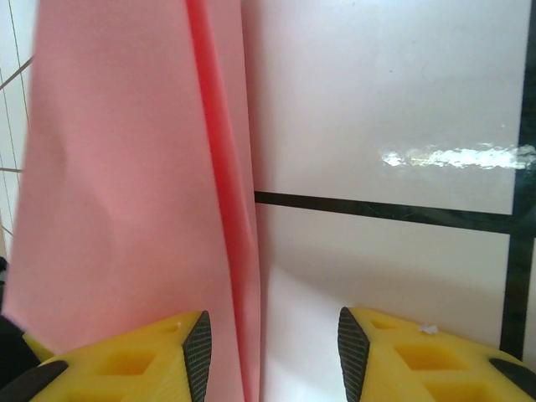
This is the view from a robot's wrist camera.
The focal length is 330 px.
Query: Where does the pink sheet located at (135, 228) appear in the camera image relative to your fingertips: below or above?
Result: above
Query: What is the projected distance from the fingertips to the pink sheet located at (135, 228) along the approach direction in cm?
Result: 3.4
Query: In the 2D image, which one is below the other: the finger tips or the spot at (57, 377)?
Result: the spot at (57, 377)
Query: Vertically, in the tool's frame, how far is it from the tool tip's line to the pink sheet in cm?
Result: up by 1.2
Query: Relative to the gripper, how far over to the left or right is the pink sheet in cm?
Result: left by 5.0
